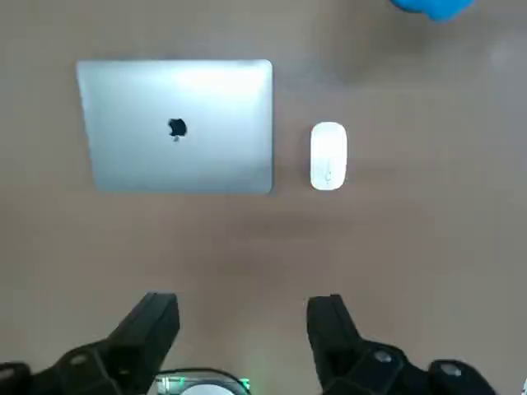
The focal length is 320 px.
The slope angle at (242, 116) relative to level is 0 deg.
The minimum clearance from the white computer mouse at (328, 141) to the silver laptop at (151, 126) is 6.2 cm.
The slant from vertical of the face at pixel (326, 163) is 89 deg.
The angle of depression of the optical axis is 74 deg.
